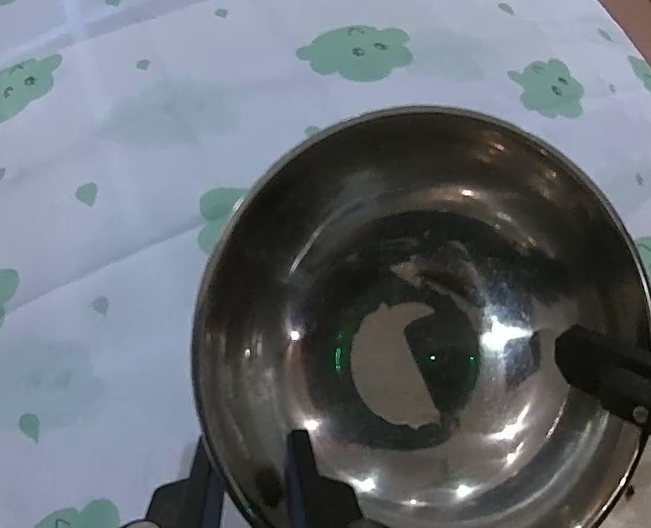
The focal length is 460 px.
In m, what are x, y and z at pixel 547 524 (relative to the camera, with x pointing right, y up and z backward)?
(0.067, -0.070, -0.104)

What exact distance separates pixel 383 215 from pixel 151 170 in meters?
0.123

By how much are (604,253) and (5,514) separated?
262 millimetres

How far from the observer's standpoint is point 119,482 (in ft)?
0.534

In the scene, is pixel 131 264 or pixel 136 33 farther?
pixel 136 33

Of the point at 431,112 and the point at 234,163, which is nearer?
the point at 431,112

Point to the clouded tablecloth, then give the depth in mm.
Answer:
(88, 239), 191 mm

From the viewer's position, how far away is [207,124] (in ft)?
0.709

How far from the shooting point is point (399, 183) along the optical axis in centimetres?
13.5

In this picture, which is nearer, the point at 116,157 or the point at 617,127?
the point at 116,157

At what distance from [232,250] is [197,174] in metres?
0.111

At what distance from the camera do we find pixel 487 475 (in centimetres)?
12.8

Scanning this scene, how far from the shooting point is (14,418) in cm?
16.2

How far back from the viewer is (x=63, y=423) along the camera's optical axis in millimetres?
166

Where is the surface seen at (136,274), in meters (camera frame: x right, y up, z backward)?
(-0.083, -0.003, -0.189)

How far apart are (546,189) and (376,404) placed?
87 millimetres

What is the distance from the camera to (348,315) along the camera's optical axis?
143mm

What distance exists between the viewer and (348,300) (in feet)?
0.468
